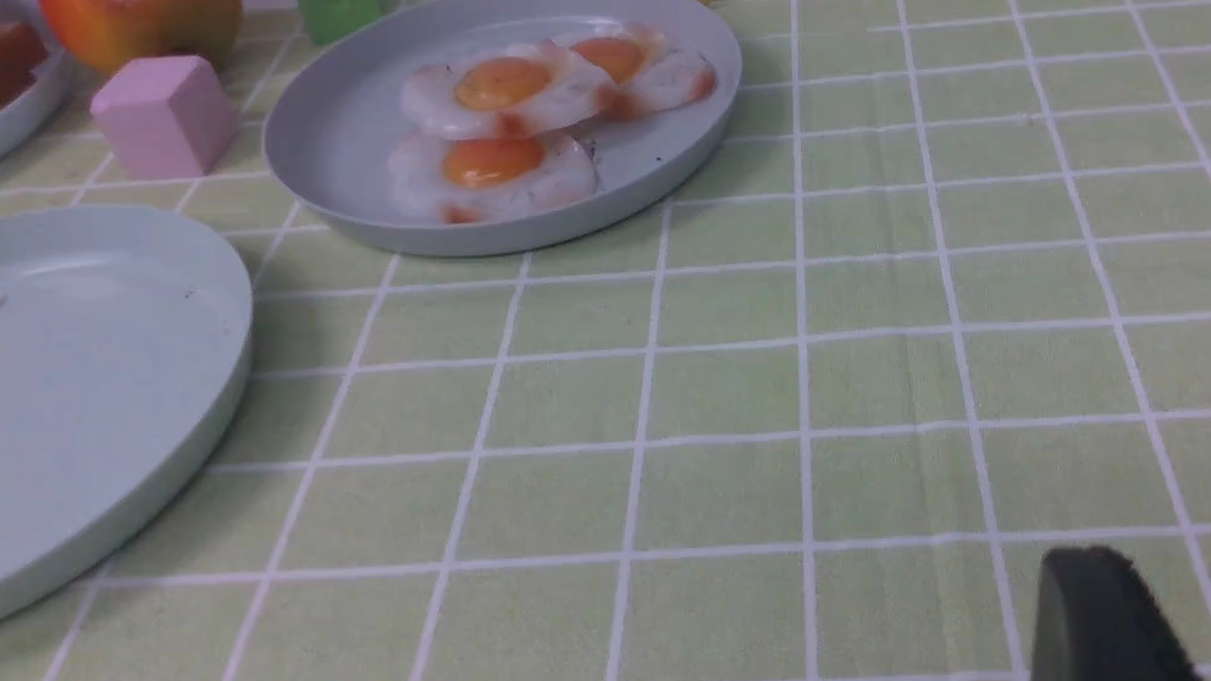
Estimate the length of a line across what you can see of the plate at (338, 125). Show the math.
Physical span ≈ 18.5 cm
Opposite edges: (273, 172), (741, 64)
Span in the image = sqrt((741 - 273)^2 + (172 - 64)^2) = 480 px
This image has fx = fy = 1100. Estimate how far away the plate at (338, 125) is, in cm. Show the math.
Distance from the camera = focal length * physical span / span in the image = 1100 * 18.5 / 480 = 42.4 cm
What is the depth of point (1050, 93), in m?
0.43
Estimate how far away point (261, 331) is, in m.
0.37
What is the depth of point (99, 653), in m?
0.28
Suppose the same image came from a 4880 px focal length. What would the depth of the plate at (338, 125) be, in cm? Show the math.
Distance from the camera = focal length * physical span / span in the image = 4880 * 18.5 / 480 = 188.1 cm
